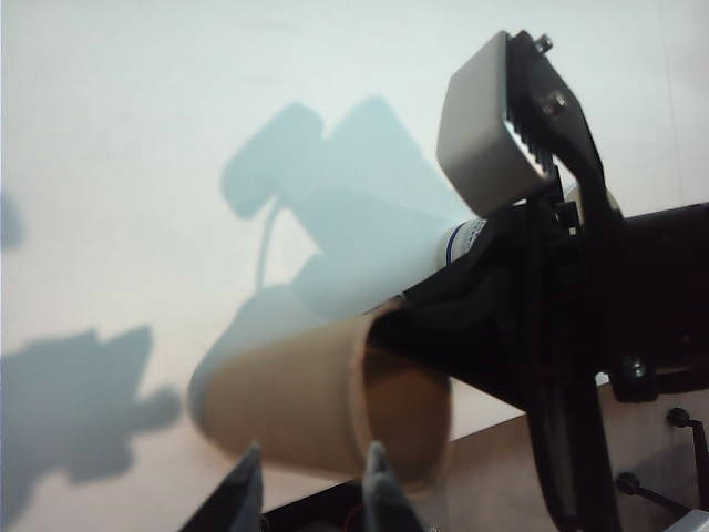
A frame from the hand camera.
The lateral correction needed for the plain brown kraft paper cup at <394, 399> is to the right.
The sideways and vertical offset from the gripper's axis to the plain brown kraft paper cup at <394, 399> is 0.8 inches to the right and 2.9 inches down.
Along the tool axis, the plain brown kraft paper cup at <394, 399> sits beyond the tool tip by 3.7 inches.
